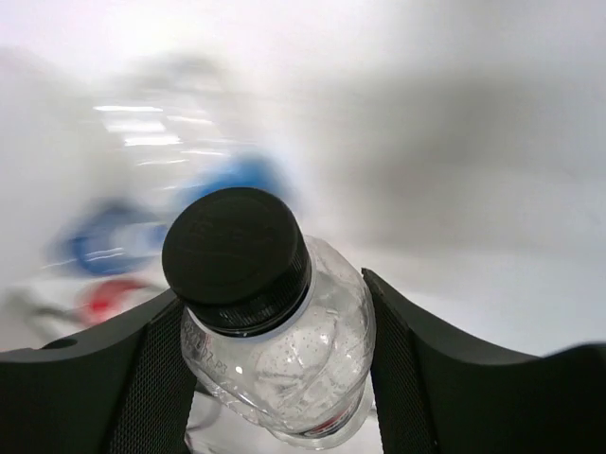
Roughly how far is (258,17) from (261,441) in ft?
2.49

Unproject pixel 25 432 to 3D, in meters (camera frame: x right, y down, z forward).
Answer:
(-0.038, 0.027, 0.050)

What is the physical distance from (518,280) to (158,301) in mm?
243

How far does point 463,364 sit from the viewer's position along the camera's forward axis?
0.05 metres

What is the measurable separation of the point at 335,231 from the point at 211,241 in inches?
8.35

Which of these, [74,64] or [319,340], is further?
[74,64]

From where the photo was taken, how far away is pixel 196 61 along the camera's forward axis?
0.776ft

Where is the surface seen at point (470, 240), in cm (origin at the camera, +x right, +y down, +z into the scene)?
(11.2, 0.5, 24.8)

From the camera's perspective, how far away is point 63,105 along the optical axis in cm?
29.3

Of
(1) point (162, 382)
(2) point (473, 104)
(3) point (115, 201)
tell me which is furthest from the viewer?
(3) point (115, 201)

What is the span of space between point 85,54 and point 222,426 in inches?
28.85

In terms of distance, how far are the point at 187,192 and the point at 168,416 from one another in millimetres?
255

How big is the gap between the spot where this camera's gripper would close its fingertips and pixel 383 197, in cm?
12.6

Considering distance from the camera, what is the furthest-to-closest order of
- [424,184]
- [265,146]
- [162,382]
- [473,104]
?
1. [265,146]
2. [424,184]
3. [473,104]
4. [162,382]

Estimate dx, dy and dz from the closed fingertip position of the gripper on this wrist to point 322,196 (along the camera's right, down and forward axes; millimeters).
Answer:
(20, -43, 121)

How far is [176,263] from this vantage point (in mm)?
80

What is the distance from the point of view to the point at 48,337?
78.0cm

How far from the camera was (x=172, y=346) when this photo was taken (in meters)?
0.10

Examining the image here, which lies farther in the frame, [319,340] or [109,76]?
[109,76]

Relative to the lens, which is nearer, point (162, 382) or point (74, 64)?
point (162, 382)

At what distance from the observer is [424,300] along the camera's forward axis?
30.2 centimetres

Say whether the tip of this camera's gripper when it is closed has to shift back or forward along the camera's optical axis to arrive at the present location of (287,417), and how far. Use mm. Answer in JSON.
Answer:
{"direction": "back", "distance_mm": 45}

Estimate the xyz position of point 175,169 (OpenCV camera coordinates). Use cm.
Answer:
(-10.8, -5.3, 31.2)

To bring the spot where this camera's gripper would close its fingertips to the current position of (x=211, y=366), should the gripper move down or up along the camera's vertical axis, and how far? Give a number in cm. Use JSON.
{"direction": "down", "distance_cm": 1.9}

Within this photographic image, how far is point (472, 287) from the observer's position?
0.27 metres

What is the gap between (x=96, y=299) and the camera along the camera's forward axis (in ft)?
1.48
